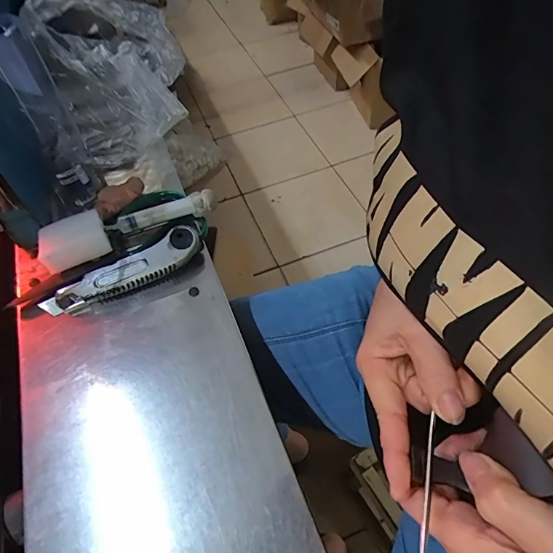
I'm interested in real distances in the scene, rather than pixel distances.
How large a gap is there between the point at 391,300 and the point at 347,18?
171.4cm

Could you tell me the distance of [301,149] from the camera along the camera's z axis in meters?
1.861

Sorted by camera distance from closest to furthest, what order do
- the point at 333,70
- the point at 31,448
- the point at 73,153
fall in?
the point at 31,448 → the point at 73,153 → the point at 333,70

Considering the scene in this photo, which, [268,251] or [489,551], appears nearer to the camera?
[489,551]

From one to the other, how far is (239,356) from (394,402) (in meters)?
0.151

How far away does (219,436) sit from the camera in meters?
0.332

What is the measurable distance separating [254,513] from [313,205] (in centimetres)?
149.2

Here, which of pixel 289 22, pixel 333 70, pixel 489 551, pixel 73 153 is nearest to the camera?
pixel 489 551

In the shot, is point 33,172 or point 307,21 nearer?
point 33,172

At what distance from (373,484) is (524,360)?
708 millimetres

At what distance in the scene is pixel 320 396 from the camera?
445mm

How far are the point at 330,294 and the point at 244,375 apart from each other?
0.497ft

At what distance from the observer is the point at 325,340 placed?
17.37 inches

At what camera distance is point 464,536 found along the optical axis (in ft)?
0.719

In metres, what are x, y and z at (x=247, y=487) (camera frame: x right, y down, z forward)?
(-0.021, 0.158, 0.310)

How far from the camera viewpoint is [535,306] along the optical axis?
16.7 centimetres

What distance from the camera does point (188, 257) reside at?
0.430m

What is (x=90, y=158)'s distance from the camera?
0.524m

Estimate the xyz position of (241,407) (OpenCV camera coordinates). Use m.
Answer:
(-0.029, 0.109, 0.344)

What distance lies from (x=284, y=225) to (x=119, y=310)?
4.067ft

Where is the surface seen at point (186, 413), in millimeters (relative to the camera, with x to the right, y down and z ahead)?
(-75, 114, 344)

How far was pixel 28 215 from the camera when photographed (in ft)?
1.431

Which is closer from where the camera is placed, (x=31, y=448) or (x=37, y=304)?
(x=31, y=448)
